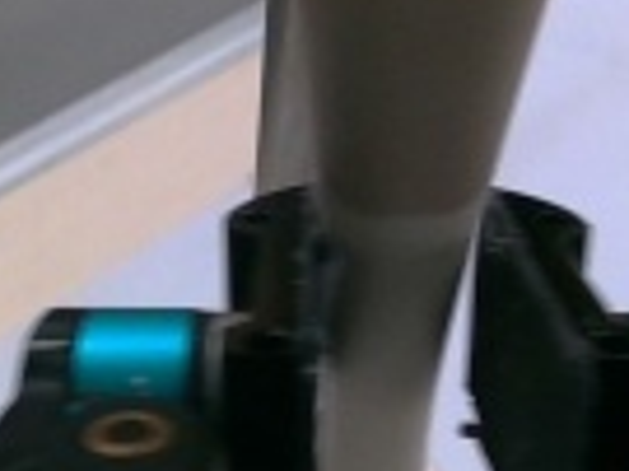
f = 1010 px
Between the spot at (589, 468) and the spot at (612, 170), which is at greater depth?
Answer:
The spot at (612, 170)
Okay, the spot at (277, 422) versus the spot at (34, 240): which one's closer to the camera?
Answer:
The spot at (277, 422)
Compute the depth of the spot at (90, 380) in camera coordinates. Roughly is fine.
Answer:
8 cm
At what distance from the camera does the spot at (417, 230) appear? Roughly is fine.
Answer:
9 cm
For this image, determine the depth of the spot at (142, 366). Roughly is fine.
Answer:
9 cm
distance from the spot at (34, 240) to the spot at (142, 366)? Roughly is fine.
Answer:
35 cm
